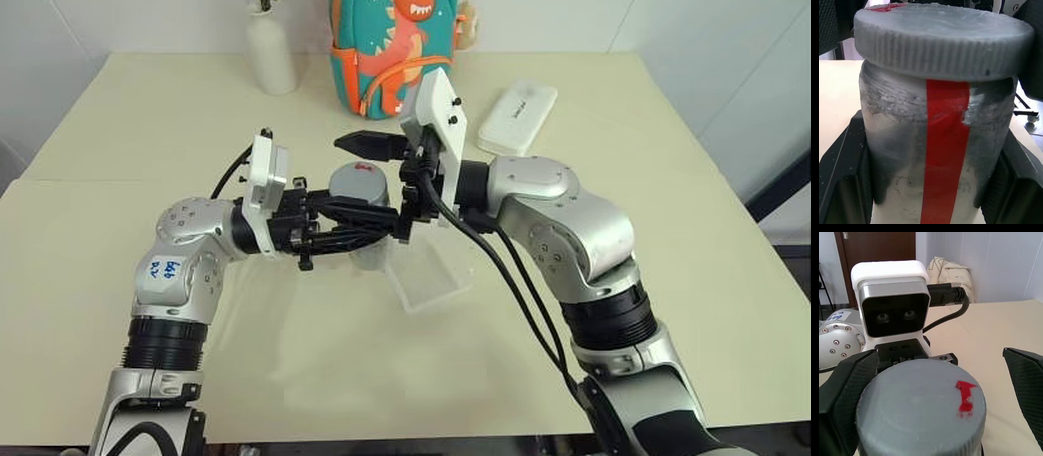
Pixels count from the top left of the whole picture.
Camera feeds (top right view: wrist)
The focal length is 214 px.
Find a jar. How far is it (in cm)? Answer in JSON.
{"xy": [939, 146], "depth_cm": 5.5}
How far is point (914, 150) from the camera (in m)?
0.056
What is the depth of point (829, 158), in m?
0.062
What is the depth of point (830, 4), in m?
0.075
